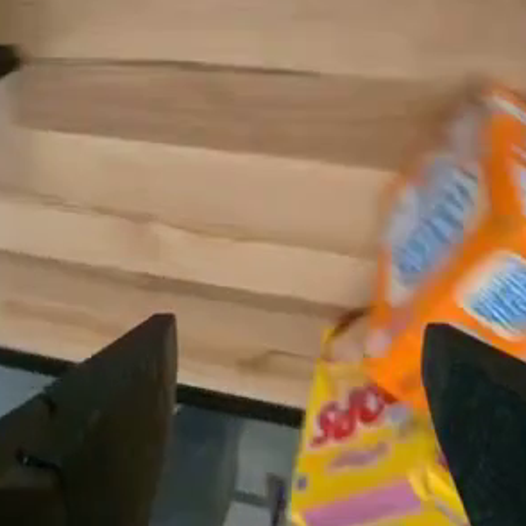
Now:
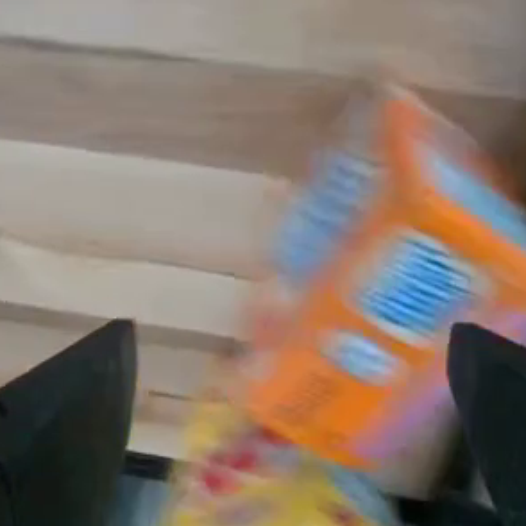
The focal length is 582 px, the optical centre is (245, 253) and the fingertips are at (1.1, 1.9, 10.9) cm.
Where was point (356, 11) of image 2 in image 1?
[467, 29]
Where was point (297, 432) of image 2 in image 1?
[407, 395]
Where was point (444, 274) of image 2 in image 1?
out of view
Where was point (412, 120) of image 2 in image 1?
[514, 137]
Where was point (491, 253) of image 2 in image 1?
out of view
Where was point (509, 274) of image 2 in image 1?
out of view
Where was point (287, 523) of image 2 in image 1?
[399, 465]
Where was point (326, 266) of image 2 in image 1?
[435, 268]
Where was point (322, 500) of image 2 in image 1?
[429, 449]
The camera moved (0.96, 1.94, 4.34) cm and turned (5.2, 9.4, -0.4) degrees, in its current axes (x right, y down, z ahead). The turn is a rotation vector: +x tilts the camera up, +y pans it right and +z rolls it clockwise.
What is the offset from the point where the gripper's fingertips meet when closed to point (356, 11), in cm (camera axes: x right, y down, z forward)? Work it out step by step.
Same point in image 1: (467, 29)
Lens distortion: small
Corrected for the turn = (467, 29) rotated by (-5.2, -9.4, 0.4) degrees = (360, 98)
Parallax in y = 98 - 11 = 87 px
Pixels from centre = 98 - 253 = -155 px
Depth = (focal length × move down - pixels from centre × move ahead) / parallax = (582 × 1.94 - (-155) × 4.34) / 87 = (1129.08 - (-672.7)) / 87 = 1801.78 / 87 = 20.7 cm
Right of the camera = (x - centre x) × depth / focal length = (356 - 245) × 20.7 / 582 = 3.9 cm
Down from the camera = (y - centre y) × depth / focal length = (11 - 253) × 20.7 / 582 = -8.6 cm
From the fingertips = (right, down, depth) - fingertips = (3.9, -8.6, 20.7) - (1.1, 1.9, 10.9) = (2.8, -10.5, 9.8) cm
Between the fingers? no
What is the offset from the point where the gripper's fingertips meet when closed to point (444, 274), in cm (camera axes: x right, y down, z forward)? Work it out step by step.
Same point in image 1: out of view, so can't triangulate
Depth by eye ≈ 12.2 cm
Right of the camera = (x - centre x) × depth / focal length = (444 - 245) × 12.2 / 582 = 4.2 cm
Down from the camera = (y - centre y) × depth / focal length = (274 - 253) × 12.2 / 582 = 0.4 cm
From the fingertips = (right, down, depth) - fingertips = (4.2, 0.4, 12.2) - (1.1, 1.9, 10.9) = (3.1, -1.5, 1.3) cm
Between the fingers? no
